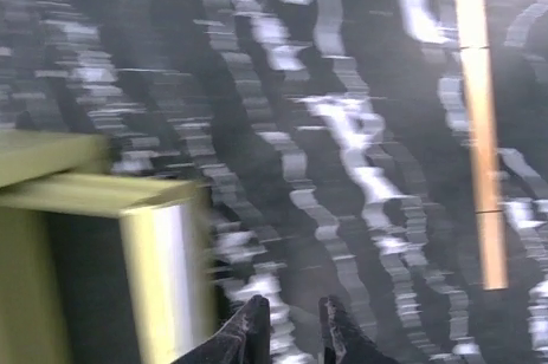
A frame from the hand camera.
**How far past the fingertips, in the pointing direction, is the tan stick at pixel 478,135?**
0.107 m

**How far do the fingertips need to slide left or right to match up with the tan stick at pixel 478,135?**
Right by 0.083 m

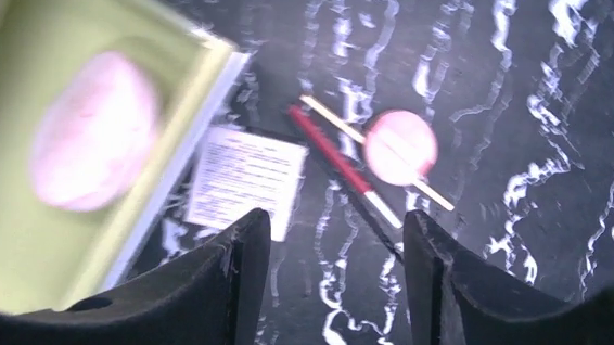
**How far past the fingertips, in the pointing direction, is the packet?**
0.151 m

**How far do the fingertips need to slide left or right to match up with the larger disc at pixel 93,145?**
Left by 0.125 m

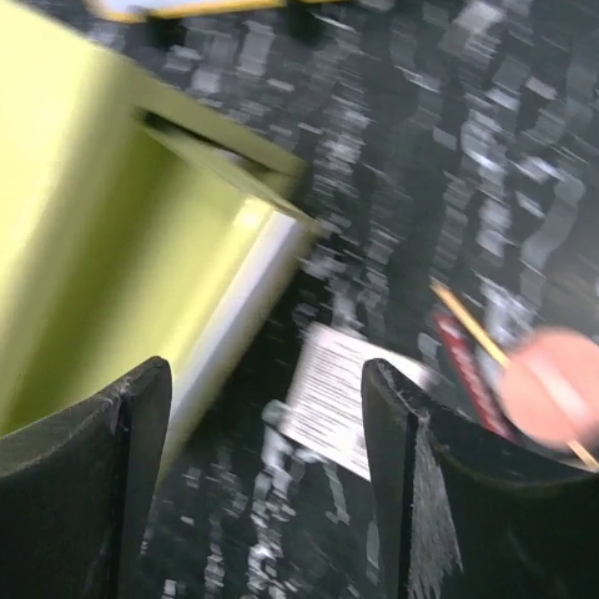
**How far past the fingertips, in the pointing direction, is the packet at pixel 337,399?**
0.099 m

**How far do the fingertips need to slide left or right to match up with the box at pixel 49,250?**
Left by 0.119 m

